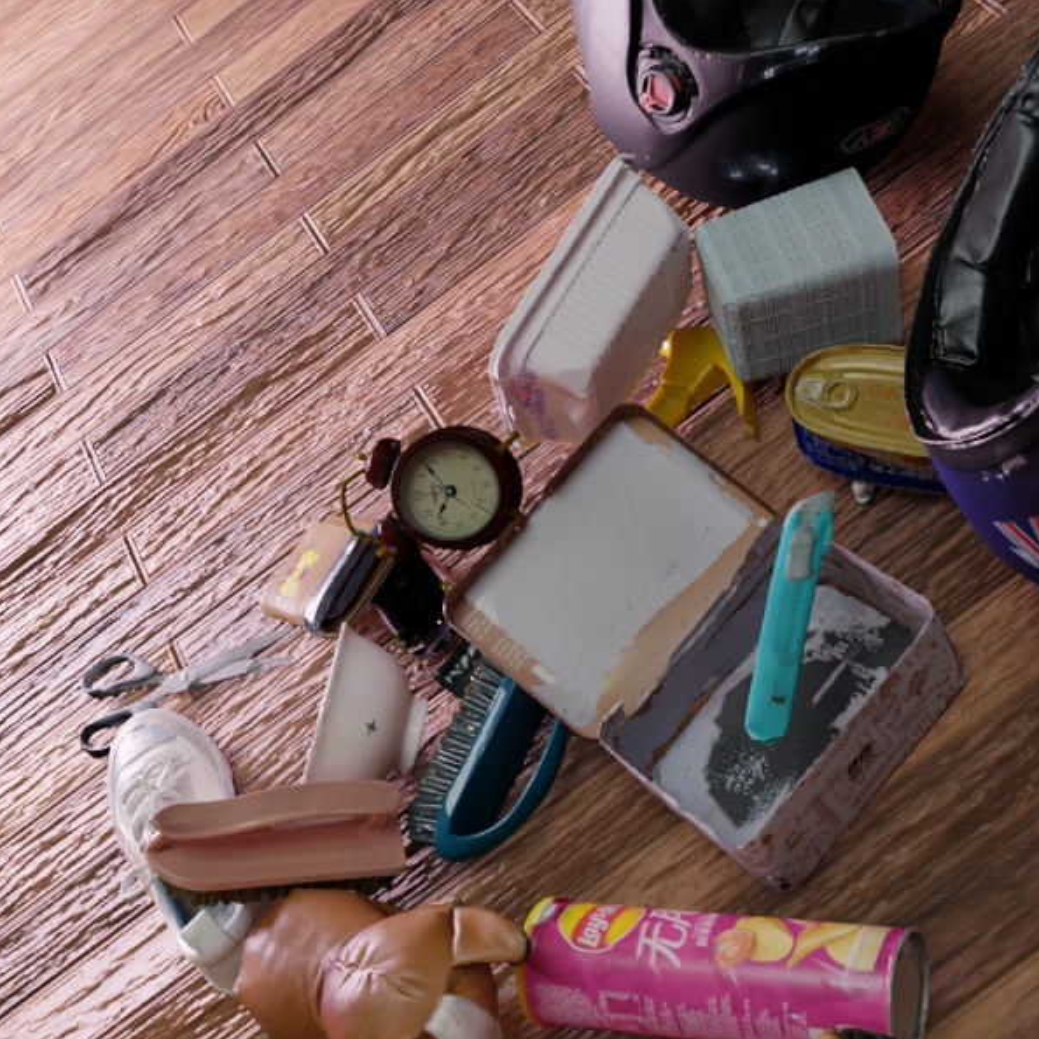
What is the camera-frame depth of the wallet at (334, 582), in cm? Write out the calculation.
Edge pixels: (362, 531), (292, 624)
True size across the line of sight ~ 7.9 cm
Size in the image = sqrt((362 - 292)**2 + (624 - 531)**2) = 116 px
Focal length ~ 1610 px
Distance from the camera = focal length * true size / size in the image = 1610 * 7.9 / 116 = 109.6 cm
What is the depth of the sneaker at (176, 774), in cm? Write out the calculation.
Edge pixels: (147, 709), (229, 994)
True size across the line of sight ~ 18.8 cm
Size in the image = sqrt((229 - 147)**2 + (994 - 709)**2) = 297 px
Distance from the camera = focal length * true size / size in the image = 1610 * 18.8 / 297 = 101.9 cm
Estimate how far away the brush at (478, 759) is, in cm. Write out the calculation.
Edge pixels: (519, 686), (441, 859)
True size across the line of sight ~ 11.5 cm
Size in the image = sqrt((519 - 441)**2 + (859 - 686)**2) = 190 px
Distance from the camera = focal length * true size / size in the image = 1610 * 11.5 / 190 = 97.4 cm
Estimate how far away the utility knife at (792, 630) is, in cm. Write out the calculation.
Edge pixels: (816, 494), (759, 743)
True size across the line of sight ~ 13.8 cm
Size in the image = sqrt((816 - 759)**2 + (743 - 494)**2) = 255 px
Distance from the camera = focal length * true size / size in the image = 1610 * 13.8 / 255 = 87.1 cm
